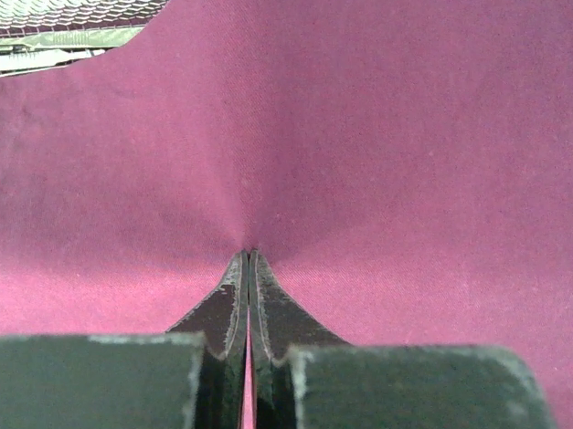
Operator: What's the camera depth reading for pixel (300,183)?
Robot: 18.3 centimeters.
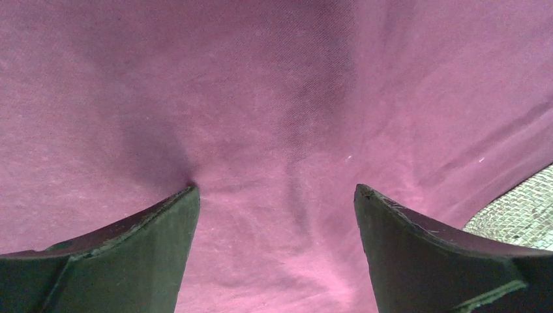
Operator: What's the camera depth reading for pixel (231,89)?
Robot: 12.7 centimeters.
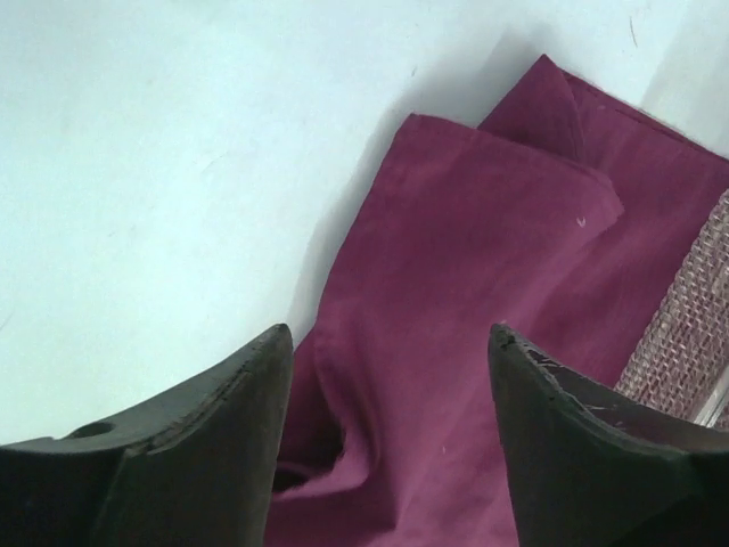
Operator: What's the camera depth reading for pixel (230,60)?
Robot: 21.7 centimeters.
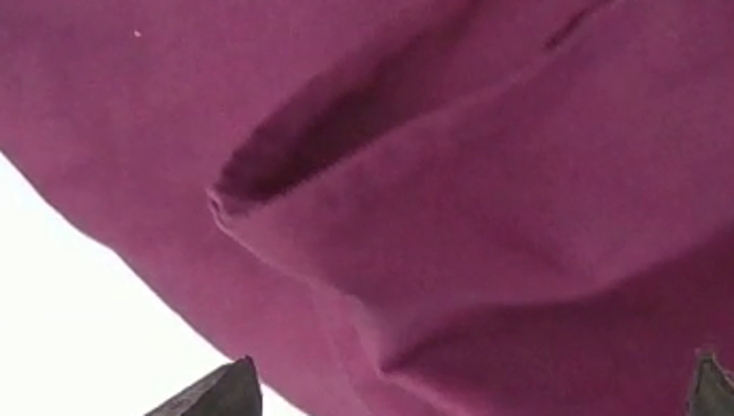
Operator: What's the camera depth reading for pixel (566,295)?
Robot: 19.3 centimeters.
